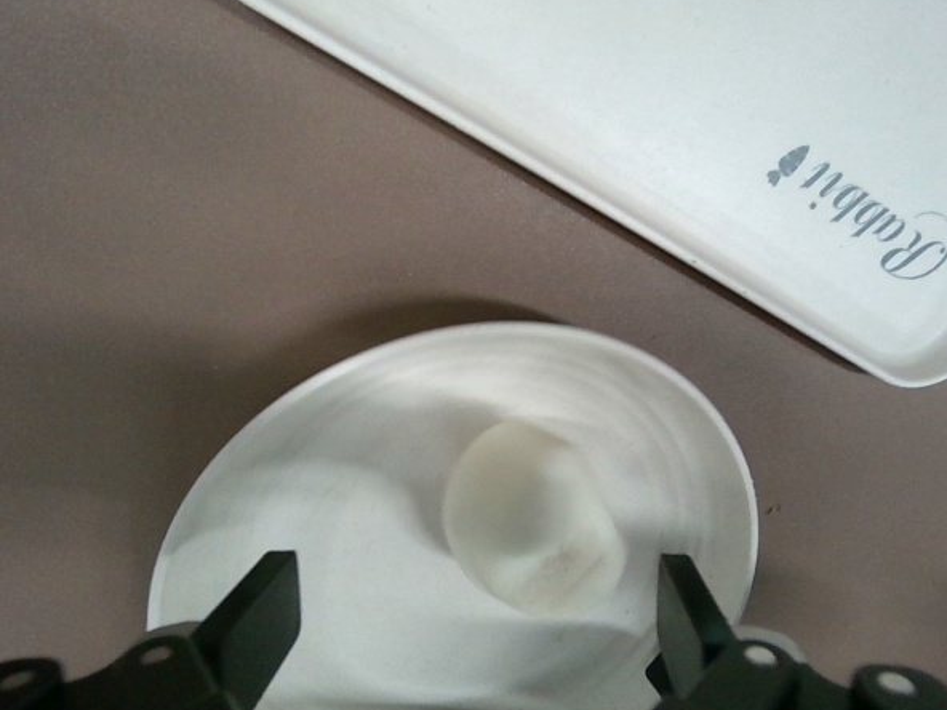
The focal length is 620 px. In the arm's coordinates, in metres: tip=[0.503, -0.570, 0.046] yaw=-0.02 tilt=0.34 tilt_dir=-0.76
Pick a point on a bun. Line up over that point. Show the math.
Bun: at (528, 515)
Going straight down, the gripper lands at: (457, 525)
Error right in the image: about 0.020 m
Error up in the image: about 0.006 m
Image right, in the arm's axes = (cos(yaw), sin(yaw)) = (cos(-0.02), sin(-0.02)) = (1.000, -0.020)
Image up, in the arm's axes = (-sin(yaw), cos(yaw)) = (0.020, 1.000)
Move = error right * image right + error up * image up = 0.020 * (1.000, -0.020) + 0.006 * (0.020, 1.000) = (0.020, 0.006) m
New position = tip + move = (0.503, -0.570) + (0.020, 0.006) = (0.523, -0.564) m
Distance to move = sqrt(0.020^2 + 0.006^2) = 0.021 m
Already lined up (within 0.02 m)? 0.021 >= 0.02, so no
